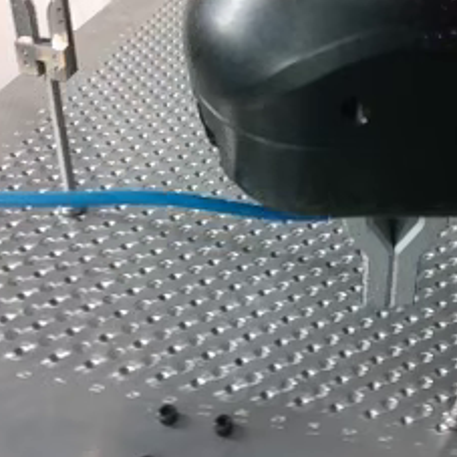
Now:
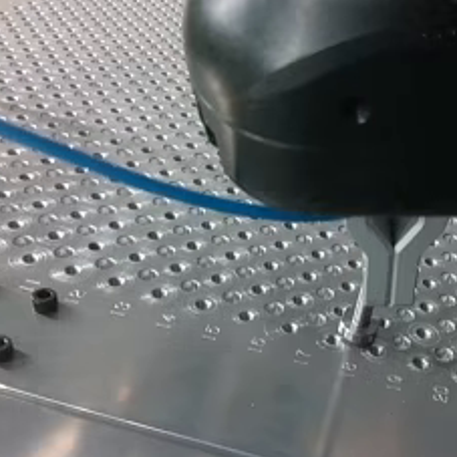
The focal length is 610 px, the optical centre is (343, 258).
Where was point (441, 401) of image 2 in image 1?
out of view
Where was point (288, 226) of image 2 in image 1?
[378, 314]
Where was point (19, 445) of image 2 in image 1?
out of view
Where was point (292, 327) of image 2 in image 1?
[406, 420]
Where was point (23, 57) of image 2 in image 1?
[108, 154]
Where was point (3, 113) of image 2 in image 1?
[117, 227]
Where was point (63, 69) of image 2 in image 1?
[146, 162]
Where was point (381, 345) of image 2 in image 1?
out of view
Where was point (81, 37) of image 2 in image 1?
[147, 118]
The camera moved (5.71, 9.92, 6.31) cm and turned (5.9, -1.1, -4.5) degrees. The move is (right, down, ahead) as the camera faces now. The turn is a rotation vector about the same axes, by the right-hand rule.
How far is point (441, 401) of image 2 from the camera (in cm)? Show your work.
In image 1: out of view, so can't triangulate
Depth ≈ 25.5 cm
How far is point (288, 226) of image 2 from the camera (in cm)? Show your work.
In image 1: (378, 314)
Lens distortion: small
Corrected for the turn = (378, 314) rotated by (-5.9, 1.1, 4.5) degrees = (383, 381)
Parallax in y = 381 - 226 = 155 px
Pixels from centre = 381 - 258 = 123 px
Depth = (focal length × move down - pixels from centre × move ahead) / parallax = (610 × 9.92 - 123 × 6.31) / 155 = (6051.2 - 776.13) / 155 = 5275.07 / 155 = 34.0 cm
